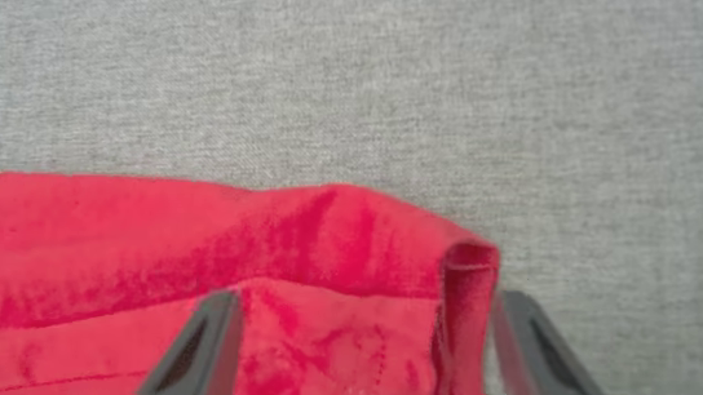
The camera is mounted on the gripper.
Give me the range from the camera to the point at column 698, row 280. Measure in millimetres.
146 mm.
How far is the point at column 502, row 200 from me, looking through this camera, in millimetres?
161 mm.
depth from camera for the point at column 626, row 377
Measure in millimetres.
144 mm.
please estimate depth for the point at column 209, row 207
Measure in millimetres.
174 mm.
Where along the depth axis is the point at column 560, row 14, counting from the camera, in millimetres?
173 mm.
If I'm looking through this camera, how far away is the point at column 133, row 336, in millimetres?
168 mm.
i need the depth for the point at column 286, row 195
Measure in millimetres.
168 mm.
